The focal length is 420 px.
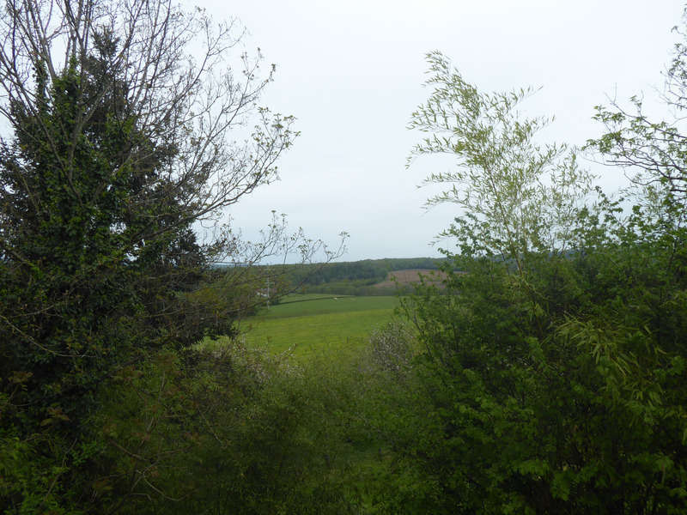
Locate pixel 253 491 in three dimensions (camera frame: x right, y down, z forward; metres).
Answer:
(-1.72, 4.47, 7.98)

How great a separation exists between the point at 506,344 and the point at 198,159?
813 centimetres

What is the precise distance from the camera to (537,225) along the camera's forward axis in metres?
6.41

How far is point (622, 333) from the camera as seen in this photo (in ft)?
14.2

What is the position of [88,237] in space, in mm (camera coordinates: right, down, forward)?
(-4985, -394, 8141)

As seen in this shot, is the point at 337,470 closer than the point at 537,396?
No

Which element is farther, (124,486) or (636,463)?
(124,486)

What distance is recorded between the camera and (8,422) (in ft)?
23.7

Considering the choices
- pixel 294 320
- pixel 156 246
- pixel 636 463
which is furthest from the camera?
pixel 294 320

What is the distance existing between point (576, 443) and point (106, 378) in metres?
8.18

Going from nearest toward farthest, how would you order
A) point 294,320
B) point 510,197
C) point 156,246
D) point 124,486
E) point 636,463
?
point 636,463 < point 510,197 < point 124,486 < point 156,246 < point 294,320

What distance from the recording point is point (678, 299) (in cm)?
429

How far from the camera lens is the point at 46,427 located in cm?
763

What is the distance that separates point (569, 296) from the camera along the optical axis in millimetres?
5422

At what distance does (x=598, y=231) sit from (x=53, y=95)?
9.83 meters

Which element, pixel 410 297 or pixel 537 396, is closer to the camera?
pixel 537 396

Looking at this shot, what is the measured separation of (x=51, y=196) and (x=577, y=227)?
914 centimetres

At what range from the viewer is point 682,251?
446cm

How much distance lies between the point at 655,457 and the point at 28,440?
8815 millimetres

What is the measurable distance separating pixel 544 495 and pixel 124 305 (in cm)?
814

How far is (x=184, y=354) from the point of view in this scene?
1116cm

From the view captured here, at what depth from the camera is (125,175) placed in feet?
29.1

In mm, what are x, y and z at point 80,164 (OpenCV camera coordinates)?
(-5220, -1848, 8273)
